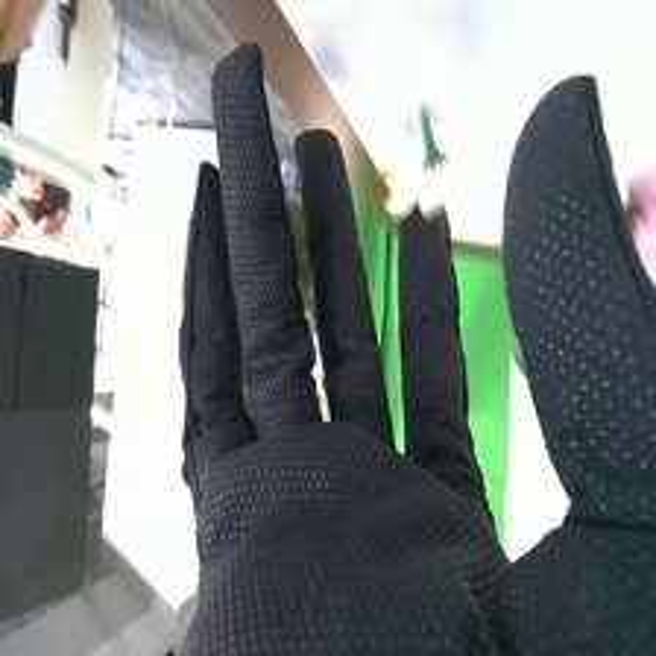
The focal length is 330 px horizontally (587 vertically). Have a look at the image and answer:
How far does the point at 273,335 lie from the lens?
0.08 m

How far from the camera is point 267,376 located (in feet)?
0.27

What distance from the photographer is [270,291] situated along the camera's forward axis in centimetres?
8.4

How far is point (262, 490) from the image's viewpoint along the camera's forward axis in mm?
73

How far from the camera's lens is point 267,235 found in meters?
0.08

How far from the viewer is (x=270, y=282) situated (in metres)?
0.08

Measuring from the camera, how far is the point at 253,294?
0.08m
